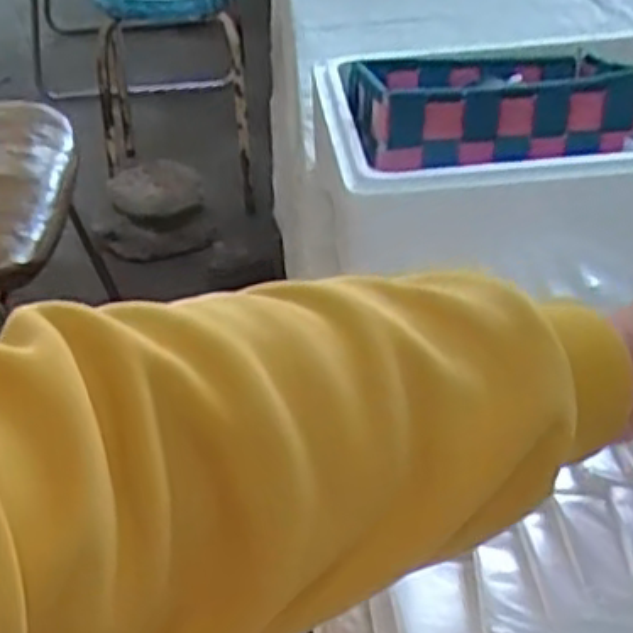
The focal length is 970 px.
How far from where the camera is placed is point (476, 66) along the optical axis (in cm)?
71.2

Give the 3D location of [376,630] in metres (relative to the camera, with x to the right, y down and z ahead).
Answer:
(0.026, 0.137, 0.411)

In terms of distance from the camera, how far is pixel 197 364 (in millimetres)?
258

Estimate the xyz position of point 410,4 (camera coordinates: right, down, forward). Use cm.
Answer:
(9.4, -31.5, 102.3)

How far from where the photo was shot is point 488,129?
62.6 cm

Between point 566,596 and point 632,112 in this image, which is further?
point 632,112

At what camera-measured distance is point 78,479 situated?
22.4 centimetres

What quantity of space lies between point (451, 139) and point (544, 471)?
1.079 feet

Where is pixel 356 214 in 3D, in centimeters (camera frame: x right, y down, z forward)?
(2.3, -5.9, 57.5)

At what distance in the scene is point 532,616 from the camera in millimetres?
402

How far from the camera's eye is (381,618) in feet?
1.35

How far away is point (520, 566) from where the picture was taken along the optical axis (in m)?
0.42

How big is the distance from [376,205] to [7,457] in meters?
0.38

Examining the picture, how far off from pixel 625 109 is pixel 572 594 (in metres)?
0.36

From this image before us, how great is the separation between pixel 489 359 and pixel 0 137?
3.024 ft

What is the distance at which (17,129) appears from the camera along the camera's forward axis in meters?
1.12

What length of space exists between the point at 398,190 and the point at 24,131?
27.01 inches

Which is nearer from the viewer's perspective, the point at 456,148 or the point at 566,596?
the point at 566,596

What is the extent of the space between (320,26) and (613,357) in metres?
0.65

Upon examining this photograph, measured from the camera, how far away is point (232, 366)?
0.857ft
